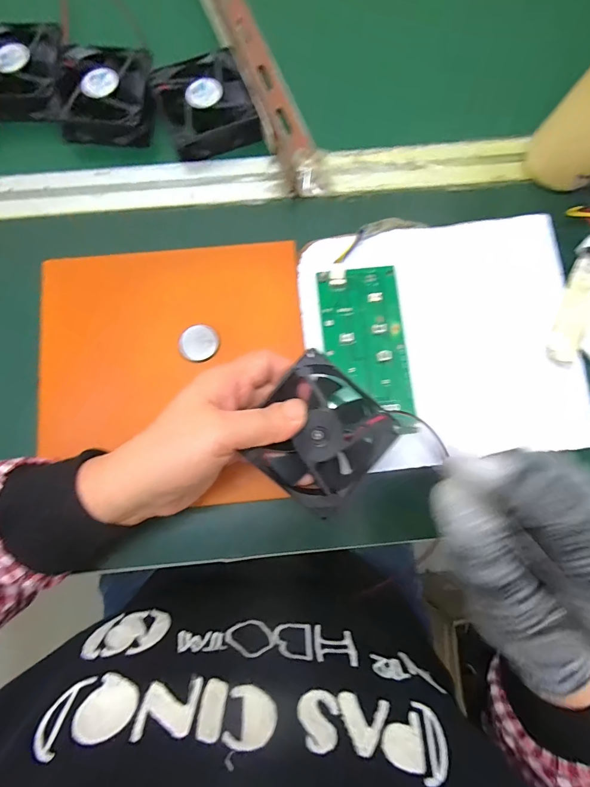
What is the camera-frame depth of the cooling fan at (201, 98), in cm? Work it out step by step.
Opposite edges: (191, 58), (224, 154)
Actual size across the view: about 9.1 cm
Apparent size = sqrt((224 - 191)^2 + (154 - 58)^2) = 102 px
Focal length: about 370 px
Depth = focal length * actual size / apparent size = 370 * 9.1 / 102 = 33.0 cm
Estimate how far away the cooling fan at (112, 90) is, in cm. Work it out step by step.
Opposite edges: (106, 47), (106, 146)
Actual size across the view: about 8.9 cm
Apparent size = 146 - 47 = 99 px
Depth = focal length * actual size / apparent size = 370 * 8.9 / 99 = 33.3 cm
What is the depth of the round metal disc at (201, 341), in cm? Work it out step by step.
Opposite edges: (178, 343), (220, 343)
Actual size across the view: about 3.2 cm
Apparent size = 220 - 178 = 42 px
Depth = focal length * actual size / apparent size = 370 * 3.2 / 42 = 28.2 cm
